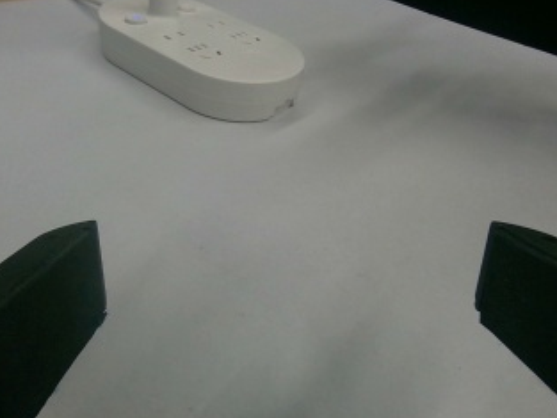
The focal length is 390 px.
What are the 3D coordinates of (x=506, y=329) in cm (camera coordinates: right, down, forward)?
(4.4, 2.3, 7.7)

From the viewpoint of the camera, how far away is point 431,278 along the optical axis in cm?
19.8

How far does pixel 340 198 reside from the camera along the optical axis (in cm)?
22.8

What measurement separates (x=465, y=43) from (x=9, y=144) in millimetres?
464

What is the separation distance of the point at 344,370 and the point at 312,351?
0.047 ft

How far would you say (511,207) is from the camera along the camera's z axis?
251mm

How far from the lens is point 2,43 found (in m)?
0.286

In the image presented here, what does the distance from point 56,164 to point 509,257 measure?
213mm

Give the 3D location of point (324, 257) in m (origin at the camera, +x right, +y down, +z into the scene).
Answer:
(0.023, 0.024, 0.194)

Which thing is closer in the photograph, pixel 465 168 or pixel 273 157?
pixel 273 157

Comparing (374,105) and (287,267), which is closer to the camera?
(287,267)

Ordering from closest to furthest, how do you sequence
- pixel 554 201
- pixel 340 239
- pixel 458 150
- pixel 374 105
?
1. pixel 340 239
2. pixel 554 201
3. pixel 458 150
4. pixel 374 105

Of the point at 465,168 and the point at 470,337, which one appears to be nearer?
the point at 470,337

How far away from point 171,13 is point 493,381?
311mm

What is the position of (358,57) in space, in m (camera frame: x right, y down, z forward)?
(0.076, -0.145, 0.375)

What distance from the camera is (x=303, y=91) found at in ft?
1.018

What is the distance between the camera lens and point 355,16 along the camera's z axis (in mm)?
457

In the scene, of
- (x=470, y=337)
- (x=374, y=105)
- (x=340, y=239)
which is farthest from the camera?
(x=374, y=105)

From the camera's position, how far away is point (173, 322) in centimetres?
15.5

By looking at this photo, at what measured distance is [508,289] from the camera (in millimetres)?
76

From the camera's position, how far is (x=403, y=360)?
0.163m

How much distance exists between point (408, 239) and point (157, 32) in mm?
222
